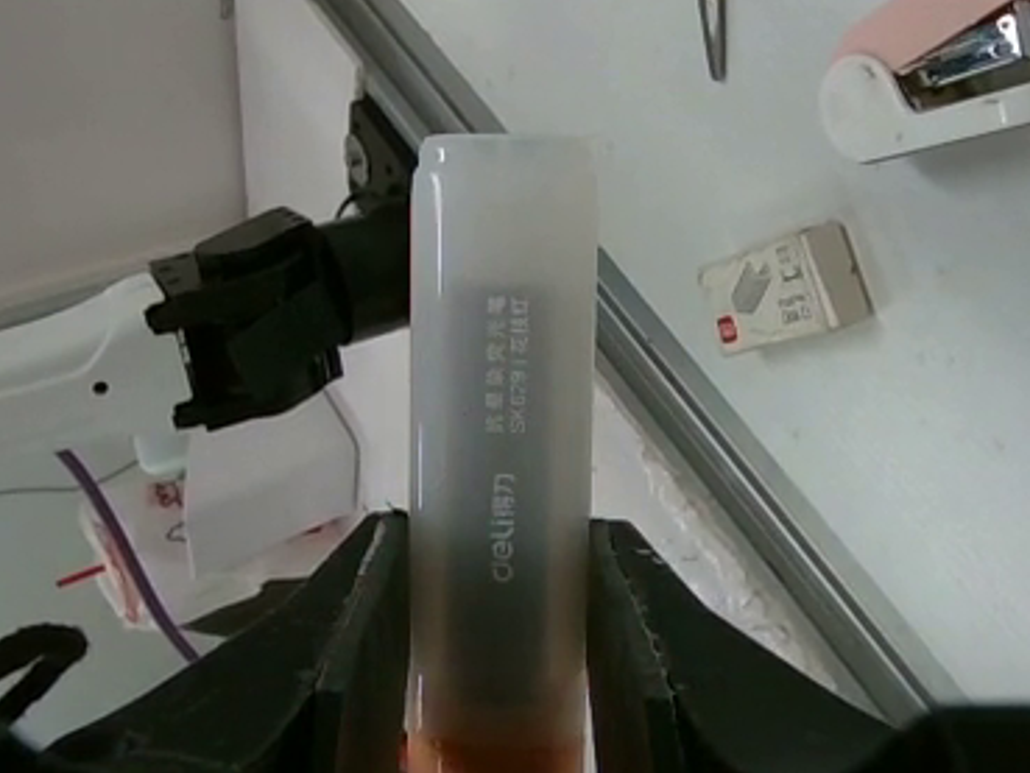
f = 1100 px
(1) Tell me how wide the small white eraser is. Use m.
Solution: Best guess: 0.030 meters.
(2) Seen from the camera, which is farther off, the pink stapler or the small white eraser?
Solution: My answer is the small white eraser.
